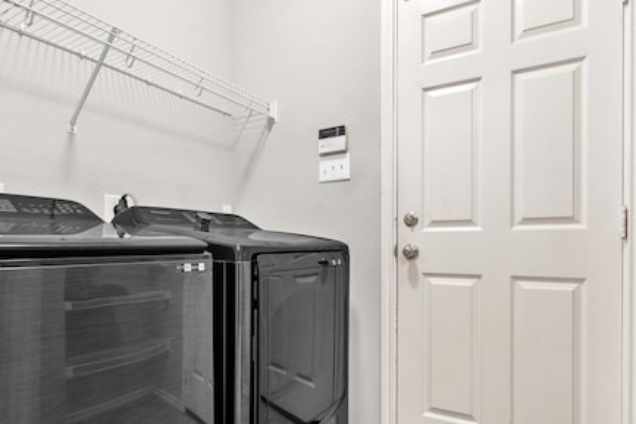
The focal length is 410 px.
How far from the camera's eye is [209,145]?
7.44ft

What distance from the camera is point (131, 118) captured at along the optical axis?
1.93 metres

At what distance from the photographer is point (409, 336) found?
176 cm

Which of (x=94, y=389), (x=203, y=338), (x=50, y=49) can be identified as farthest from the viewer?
(x=50, y=49)

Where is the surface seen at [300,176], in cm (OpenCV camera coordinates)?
(-9, -18, 214)

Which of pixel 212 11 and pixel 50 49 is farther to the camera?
pixel 212 11

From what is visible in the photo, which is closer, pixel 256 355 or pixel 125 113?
pixel 256 355

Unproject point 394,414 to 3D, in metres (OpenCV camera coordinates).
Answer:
(0.35, 0.91, 1.75)

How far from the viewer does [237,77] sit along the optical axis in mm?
2421

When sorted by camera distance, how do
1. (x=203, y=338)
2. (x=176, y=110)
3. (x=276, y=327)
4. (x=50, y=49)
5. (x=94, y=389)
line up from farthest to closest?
(x=176, y=110) > (x=50, y=49) > (x=276, y=327) > (x=203, y=338) > (x=94, y=389)

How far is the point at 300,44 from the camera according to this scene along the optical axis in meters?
2.19

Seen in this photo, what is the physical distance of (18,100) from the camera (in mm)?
1571

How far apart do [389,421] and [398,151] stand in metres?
1.22

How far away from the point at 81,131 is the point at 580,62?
1.95 metres

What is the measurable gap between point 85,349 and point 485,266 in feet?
4.52

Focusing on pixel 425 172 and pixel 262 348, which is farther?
pixel 425 172

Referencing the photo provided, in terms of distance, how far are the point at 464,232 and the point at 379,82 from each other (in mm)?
793

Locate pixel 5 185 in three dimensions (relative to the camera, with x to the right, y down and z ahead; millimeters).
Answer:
(-1082, -85, 1497)

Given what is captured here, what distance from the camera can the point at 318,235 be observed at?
6.74ft

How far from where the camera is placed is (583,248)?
1.42 m

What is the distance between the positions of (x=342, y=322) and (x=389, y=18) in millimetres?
1383

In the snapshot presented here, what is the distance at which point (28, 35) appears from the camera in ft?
4.80

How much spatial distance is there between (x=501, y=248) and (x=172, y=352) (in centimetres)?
124
